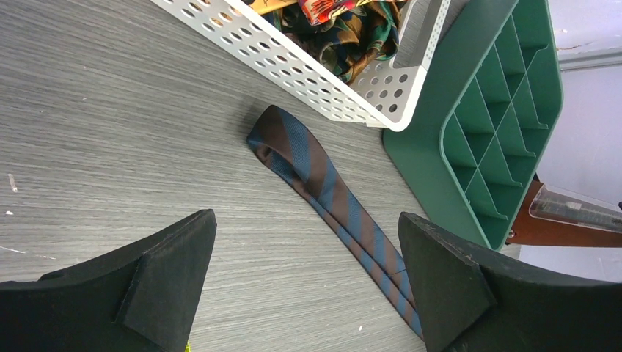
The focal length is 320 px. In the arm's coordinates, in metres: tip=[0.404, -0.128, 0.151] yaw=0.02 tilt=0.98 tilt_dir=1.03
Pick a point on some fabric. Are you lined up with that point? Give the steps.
Fabric: at (286, 147)
Going straight down, the gripper lands at: (203, 187)
Error right in the picture ≈ 0.052 m
Error up in the picture ≈ 0.032 m
Picture right, in the arm's axes = (cos(yaw), sin(yaw)) = (cos(0.02), sin(0.02)) = (1.000, 0.020)
Picture up, in the arm's axes = (-sin(yaw), cos(yaw)) = (-0.020, 1.000)
Move = error right × picture right + error up × picture up = 0.052 × (1.000, 0.020) + 0.032 × (-0.020, 1.000) = (0.051, 0.033) m
New position = tip + move = (0.404, -0.128) + (0.051, 0.033) = (0.455, -0.095) m
Distance to move = √(0.051² + 0.033²) = 0.061 m
Lined up (within 0.02 m)? 0.061 ≥ 0.02, so no
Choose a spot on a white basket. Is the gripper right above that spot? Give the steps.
White basket: at (389, 82)
Going straight down, the gripper lands at: (203, 187)
Error right in the picture ≈ 0.153 m
Error up in the picture ≈ 0.091 m
Picture right, in the arm's axes = (cos(yaw), sin(yaw)) = (cos(0.02), sin(0.02)) = (1.000, 0.020)
Picture up, in the arm's axes = (-sin(yaw), cos(yaw)) = (-0.020, 1.000)
Move = error right × picture right + error up × picture up = 0.153 × (1.000, 0.020) + 0.091 × (-0.020, 1.000) = (0.151, 0.094) m
New position = tip + move = (0.404, -0.128) + (0.151, 0.094) = (0.555, -0.034) m
Distance to move = √(0.151² + 0.094²) = 0.178 m
Lined up (within 0.02 m)? 0.178 ≥ 0.02, so no
